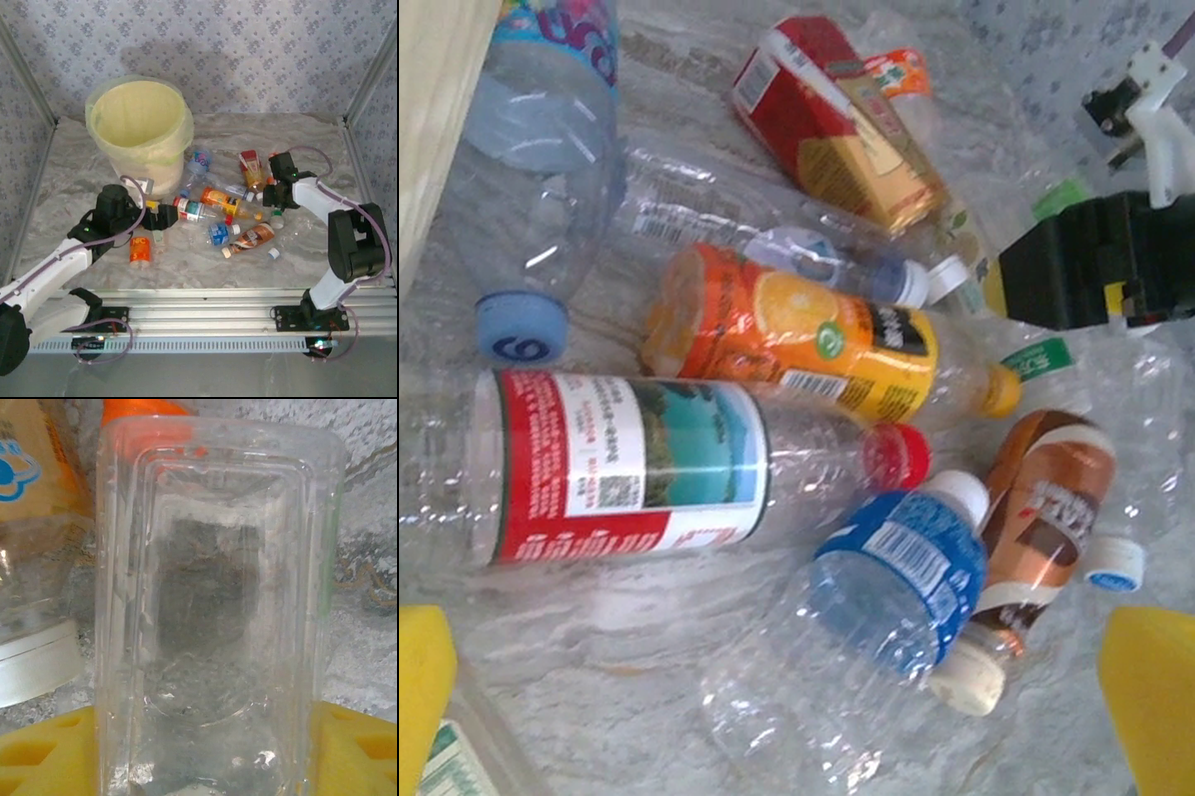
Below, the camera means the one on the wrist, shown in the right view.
Along the tool axis, the red-labelled bottle seen at (625, 466) sits beyond the tool tip by 0.103 m.
The left/right displacement of the red-labelled bottle seen at (625, 466) relative to the tool tip is 0.046 m left.
